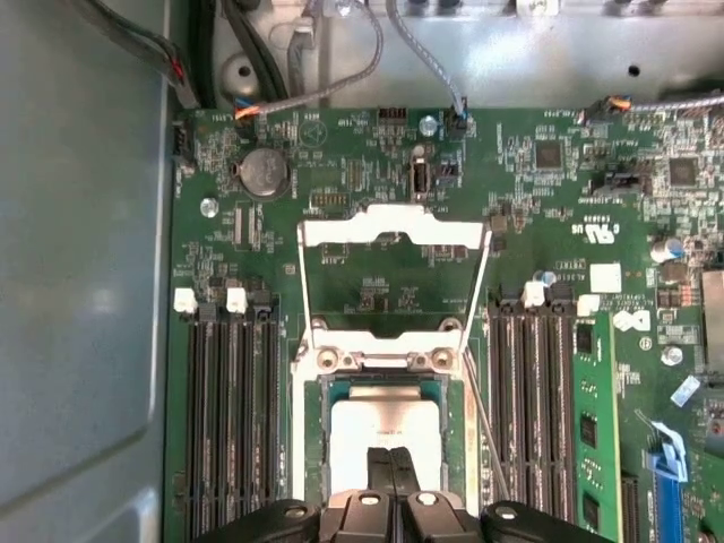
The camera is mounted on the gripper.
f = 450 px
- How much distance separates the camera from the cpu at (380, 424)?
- 18 centimetres
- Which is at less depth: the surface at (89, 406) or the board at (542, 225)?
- The surface at (89, 406)
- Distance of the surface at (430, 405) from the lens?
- 18 centimetres
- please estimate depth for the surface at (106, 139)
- 15 centimetres
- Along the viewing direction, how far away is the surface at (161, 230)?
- 19 centimetres
